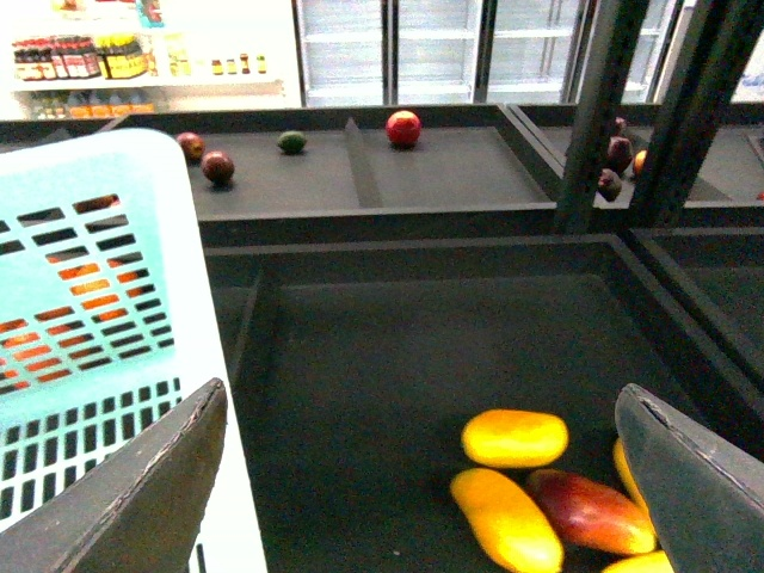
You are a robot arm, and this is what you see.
Query: Do we move right or left to line up with the basket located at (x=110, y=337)? Return JSON.
Result: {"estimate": "left"}
Query: How much reach is still needed along the approach axis to get level with the basket? [mm] Return JSON.
Result: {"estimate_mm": 211}
